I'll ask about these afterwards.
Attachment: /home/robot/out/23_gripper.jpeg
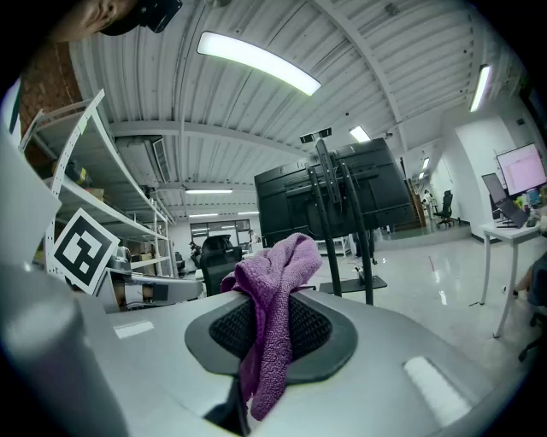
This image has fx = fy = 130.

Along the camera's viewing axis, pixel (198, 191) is 9.4 ft out.
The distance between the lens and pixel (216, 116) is 4.8 ft.
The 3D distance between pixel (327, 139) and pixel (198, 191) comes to 10.5 ft.
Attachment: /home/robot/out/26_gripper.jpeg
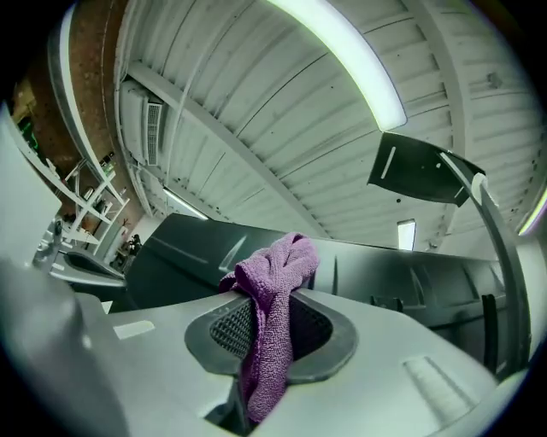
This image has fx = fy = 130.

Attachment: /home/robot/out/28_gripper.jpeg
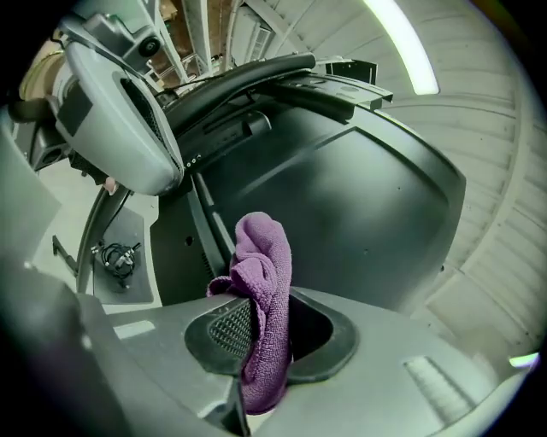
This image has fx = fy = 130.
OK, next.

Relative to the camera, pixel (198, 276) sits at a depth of 0.4 ft.
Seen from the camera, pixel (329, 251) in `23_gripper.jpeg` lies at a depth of 2.4 ft.
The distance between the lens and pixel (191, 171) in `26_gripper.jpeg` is 6.4 ft.
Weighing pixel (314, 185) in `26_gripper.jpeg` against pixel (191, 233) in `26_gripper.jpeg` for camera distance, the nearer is pixel (191, 233) in `26_gripper.jpeg`.
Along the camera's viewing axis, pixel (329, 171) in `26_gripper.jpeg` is 4.2 ft out.
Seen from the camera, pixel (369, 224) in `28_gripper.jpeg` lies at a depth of 0.4 ft.
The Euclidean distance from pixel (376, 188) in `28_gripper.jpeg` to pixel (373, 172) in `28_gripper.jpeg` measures 0.1 ft.
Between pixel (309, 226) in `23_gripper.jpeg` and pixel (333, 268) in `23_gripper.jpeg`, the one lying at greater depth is pixel (309, 226) in `23_gripper.jpeg`.
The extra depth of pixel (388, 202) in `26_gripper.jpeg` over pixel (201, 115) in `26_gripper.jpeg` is 1.1 ft.
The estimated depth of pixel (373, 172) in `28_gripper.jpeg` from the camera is 0.5 ft.
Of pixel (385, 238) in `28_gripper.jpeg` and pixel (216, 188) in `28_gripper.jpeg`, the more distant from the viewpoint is pixel (216, 188) in `28_gripper.jpeg`.
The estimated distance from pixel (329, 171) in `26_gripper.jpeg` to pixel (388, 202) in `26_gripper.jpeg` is 2.9 ft.
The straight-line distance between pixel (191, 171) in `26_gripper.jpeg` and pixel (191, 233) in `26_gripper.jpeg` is 7.5 ft.
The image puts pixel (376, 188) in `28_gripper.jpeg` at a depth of 0.5 ft.
